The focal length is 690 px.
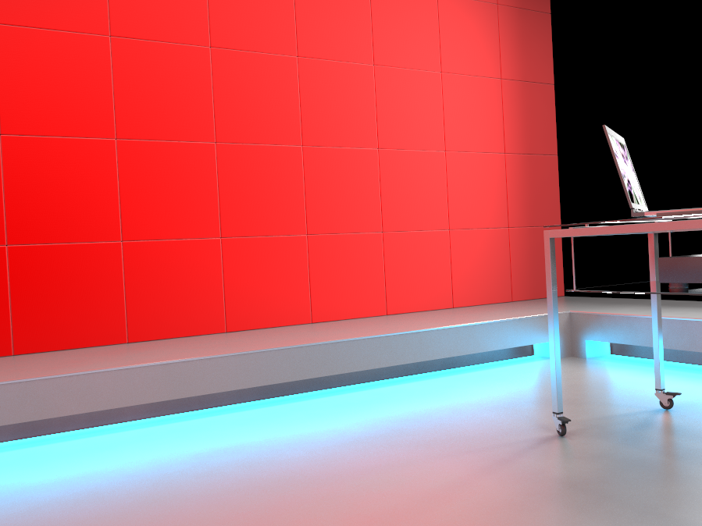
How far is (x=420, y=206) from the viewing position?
4.28 m

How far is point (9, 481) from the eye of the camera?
6.95 ft

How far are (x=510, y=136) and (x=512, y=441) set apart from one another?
2869 mm

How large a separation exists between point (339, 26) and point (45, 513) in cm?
307

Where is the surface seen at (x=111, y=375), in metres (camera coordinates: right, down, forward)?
(-0.89, 0.42, 2.61)

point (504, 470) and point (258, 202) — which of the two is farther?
point (258, 202)

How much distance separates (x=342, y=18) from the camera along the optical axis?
403cm

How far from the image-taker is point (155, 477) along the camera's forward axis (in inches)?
81.6

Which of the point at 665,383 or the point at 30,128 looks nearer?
the point at 665,383

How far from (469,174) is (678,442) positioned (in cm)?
264

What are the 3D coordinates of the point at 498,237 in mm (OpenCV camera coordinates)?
(983, -169, 4588)

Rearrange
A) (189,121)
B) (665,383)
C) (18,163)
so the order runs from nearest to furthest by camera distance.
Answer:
1. (665,383)
2. (18,163)
3. (189,121)

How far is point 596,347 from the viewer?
3.75 meters

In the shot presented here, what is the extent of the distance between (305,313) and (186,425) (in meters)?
1.30

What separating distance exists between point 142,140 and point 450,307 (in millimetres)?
2104

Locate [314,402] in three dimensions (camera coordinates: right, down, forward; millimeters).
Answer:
(-158, 601, 2993)

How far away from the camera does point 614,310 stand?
3.73 meters

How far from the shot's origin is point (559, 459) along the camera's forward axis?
2.01 meters

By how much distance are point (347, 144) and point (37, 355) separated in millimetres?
1981

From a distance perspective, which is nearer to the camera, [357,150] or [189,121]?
[189,121]

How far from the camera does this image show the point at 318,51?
3950 millimetres

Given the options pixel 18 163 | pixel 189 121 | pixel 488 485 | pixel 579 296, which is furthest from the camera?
pixel 579 296

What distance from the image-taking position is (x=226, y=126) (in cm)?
368
